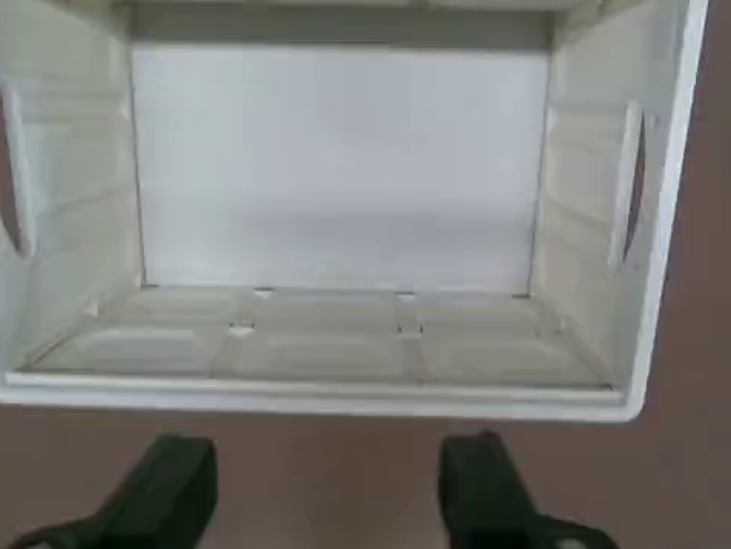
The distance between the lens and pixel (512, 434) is 24.4 inches.
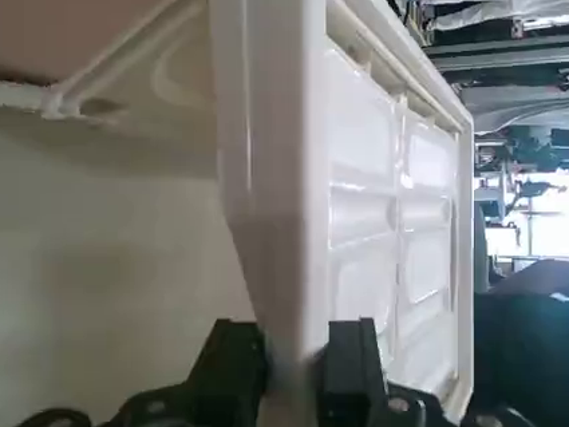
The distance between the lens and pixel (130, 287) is 14.5 inches.
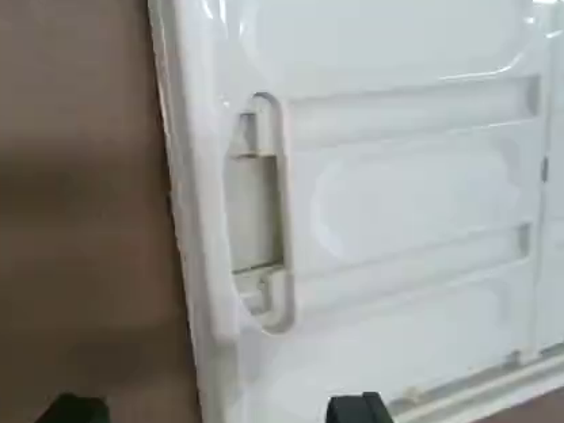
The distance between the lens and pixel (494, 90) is 11.2 inches.
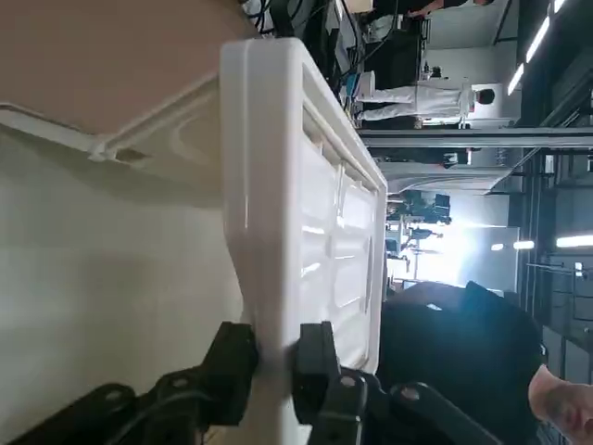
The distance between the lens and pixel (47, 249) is 10.5 inches.
